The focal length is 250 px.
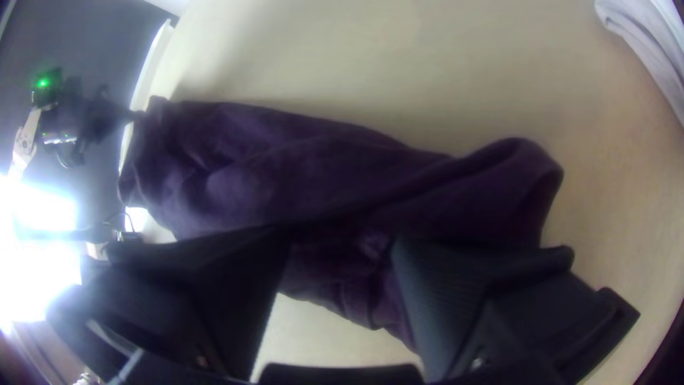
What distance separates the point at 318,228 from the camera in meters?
0.120

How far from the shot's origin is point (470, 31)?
0.135m

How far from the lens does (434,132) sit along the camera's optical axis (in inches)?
5.56

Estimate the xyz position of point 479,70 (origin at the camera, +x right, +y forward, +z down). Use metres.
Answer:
(0.087, 0.130, -0.059)

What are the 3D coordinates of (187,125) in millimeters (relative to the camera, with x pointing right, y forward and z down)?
(-177, 236, -43)

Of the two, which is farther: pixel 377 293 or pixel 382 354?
pixel 382 354

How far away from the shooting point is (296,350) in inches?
6.62

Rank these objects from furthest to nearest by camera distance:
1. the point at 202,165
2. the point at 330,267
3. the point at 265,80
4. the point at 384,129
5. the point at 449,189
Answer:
the point at 265,80
the point at 202,165
the point at 384,129
the point at 330,267
the point at 449,189

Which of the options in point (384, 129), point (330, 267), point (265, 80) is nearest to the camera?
point (330, 267)

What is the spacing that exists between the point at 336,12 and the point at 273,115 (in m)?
0.114

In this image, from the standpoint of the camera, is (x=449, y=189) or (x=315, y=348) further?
(x=315, y=348)

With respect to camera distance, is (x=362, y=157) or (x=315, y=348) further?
(x=315, y=348)

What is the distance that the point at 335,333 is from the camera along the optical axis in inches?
6.04

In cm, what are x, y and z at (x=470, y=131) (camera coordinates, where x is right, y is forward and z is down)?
(7.6, 13.0, -1.9)

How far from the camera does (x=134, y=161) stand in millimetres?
248

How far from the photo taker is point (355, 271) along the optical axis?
11.7 centimetres

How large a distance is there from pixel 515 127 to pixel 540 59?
0.176 feet

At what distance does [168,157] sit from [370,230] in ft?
0.818

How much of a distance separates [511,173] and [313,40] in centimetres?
19.1

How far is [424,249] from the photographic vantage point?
0.073 m

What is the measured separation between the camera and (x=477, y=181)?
95 millimetres

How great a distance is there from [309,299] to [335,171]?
0.265 ft

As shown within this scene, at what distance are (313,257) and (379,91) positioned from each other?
0.379 ft
